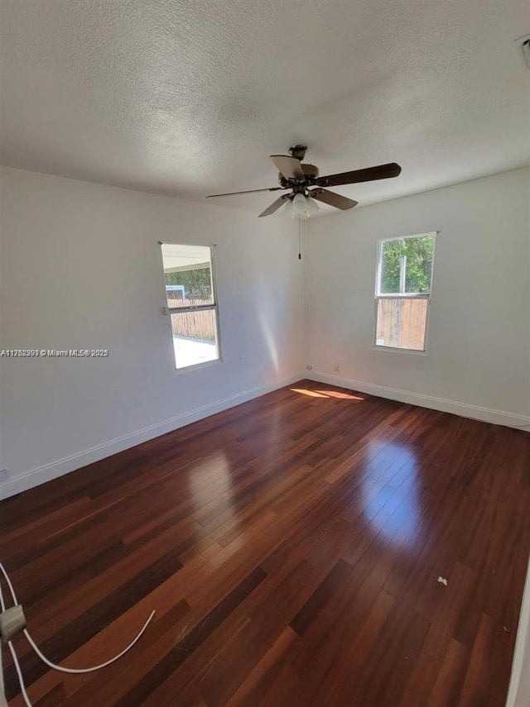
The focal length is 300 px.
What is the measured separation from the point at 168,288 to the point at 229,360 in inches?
47.7

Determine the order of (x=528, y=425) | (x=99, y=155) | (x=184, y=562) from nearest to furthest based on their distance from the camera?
(x=184, y=562), (x=99, y=155), (x=528, y=425)

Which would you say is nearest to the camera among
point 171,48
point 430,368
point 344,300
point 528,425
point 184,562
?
point 171,48

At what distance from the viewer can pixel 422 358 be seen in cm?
372

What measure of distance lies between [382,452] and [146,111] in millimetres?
3132

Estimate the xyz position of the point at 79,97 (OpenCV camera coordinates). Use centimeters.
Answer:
(-95, -131, 151)

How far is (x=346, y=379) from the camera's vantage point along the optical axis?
454cm

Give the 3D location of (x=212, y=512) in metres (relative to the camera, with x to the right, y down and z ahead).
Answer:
(-0.38, 1.16, 2.16)

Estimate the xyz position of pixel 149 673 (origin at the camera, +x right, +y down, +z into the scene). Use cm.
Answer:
(-49, 137, 126)

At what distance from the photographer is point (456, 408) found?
11.6 ft

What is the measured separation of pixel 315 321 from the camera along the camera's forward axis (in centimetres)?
478

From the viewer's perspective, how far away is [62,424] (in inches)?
104

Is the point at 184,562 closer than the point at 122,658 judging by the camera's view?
No

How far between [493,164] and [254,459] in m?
3.47

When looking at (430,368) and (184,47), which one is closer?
(184,47)

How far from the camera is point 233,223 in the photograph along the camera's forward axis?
3727mm

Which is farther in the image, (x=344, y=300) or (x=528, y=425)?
(x=344, y=300)

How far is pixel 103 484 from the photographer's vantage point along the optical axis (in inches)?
100

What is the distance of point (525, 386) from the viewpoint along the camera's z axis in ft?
10.0

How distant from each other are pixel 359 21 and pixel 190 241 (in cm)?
251

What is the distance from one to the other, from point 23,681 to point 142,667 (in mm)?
485

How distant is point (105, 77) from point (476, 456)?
3.74 meters

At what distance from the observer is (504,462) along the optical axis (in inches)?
103
